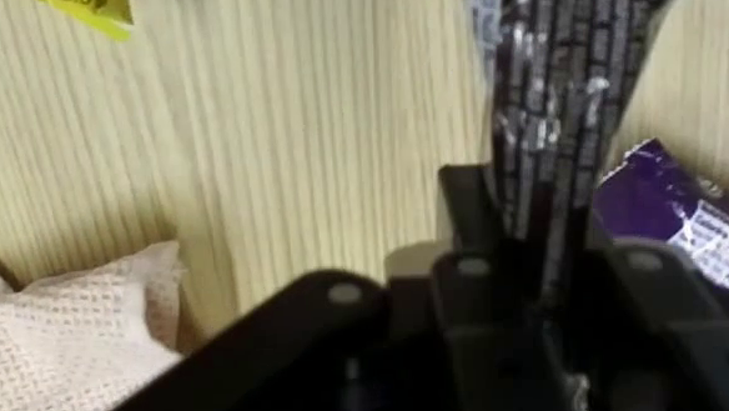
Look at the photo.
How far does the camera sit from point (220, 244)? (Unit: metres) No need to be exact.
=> 0.33 m
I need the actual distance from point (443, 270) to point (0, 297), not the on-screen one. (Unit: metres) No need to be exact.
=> 0.27 m
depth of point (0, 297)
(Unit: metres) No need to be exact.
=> 0.35 m
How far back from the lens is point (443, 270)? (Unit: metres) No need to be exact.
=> 0.13 m
